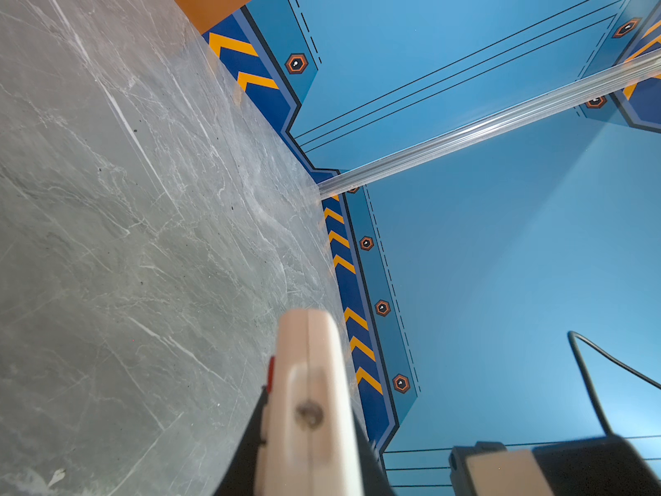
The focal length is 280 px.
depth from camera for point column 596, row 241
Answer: 755 millimeters from the camera.
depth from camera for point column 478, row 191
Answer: 860 millimeters from the camera.
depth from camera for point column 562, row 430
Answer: 697 millimeters from the camera.
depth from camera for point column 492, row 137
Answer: 882 millimeters from the camera.
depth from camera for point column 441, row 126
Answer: 851 millimeters from the camera.
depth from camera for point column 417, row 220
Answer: 894 millimeters from the camera.
